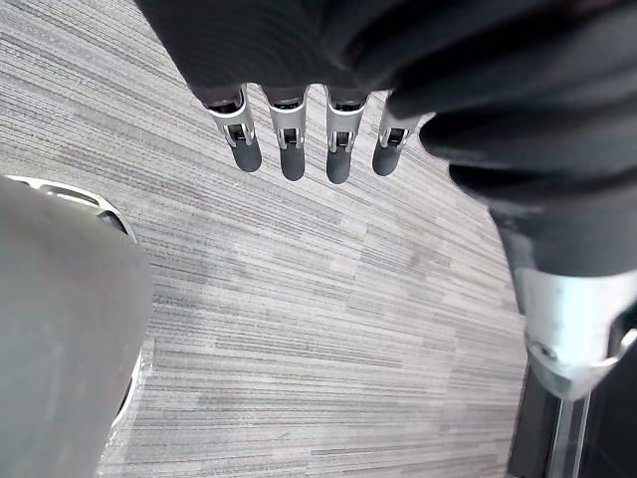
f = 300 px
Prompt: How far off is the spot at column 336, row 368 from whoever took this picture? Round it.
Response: About 73 cm from the camera.

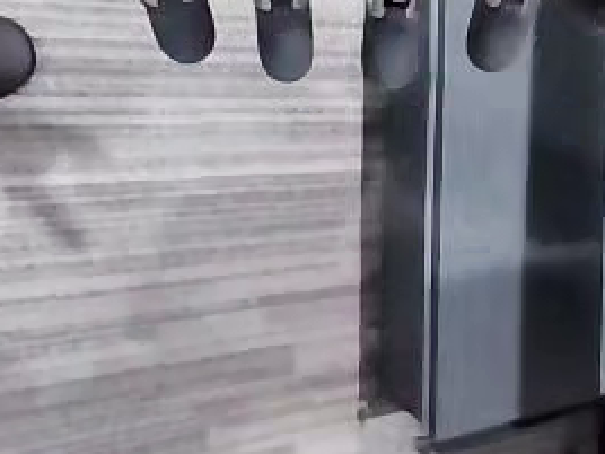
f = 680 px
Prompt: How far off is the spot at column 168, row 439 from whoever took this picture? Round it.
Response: About 66 cm from the camera.

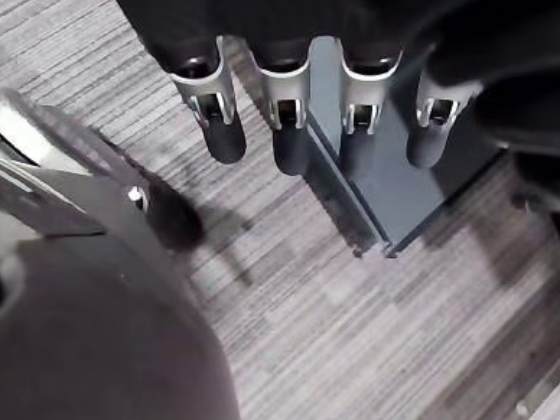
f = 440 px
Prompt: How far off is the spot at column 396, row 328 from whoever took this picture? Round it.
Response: About 70 cm from the camera.

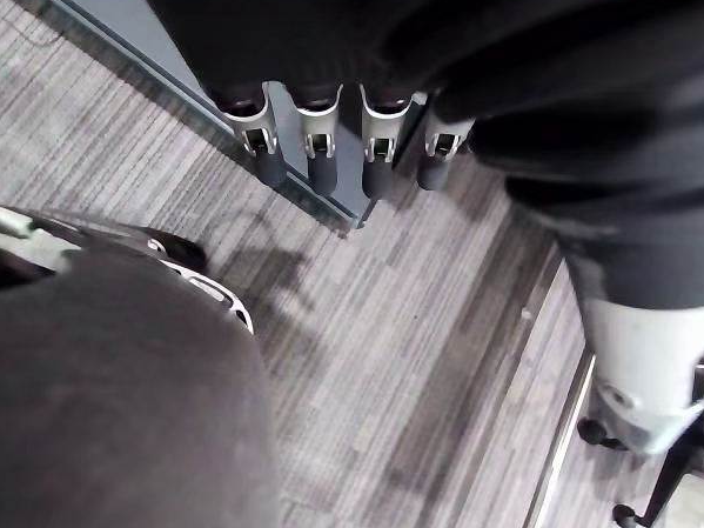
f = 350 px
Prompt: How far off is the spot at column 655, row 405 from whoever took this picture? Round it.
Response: About 10 cm from the camera.

